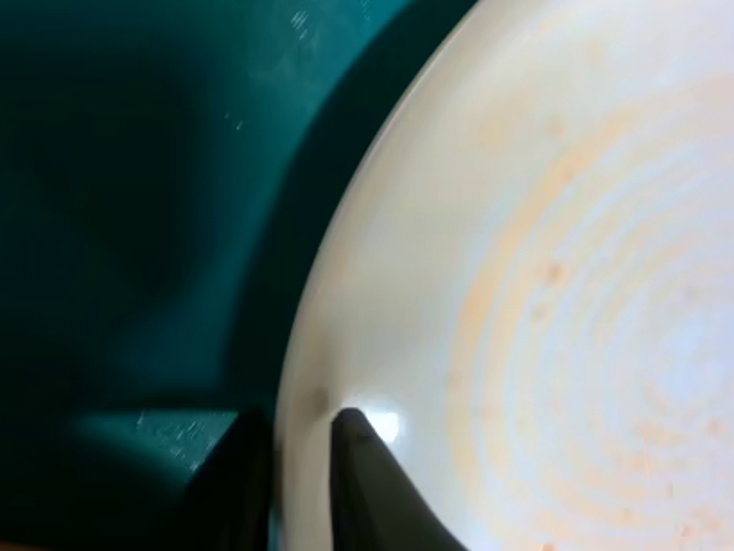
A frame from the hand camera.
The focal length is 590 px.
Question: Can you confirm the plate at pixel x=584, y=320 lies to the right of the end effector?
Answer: Yes

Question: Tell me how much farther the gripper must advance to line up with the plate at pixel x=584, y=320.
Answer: 2.8 centimeters

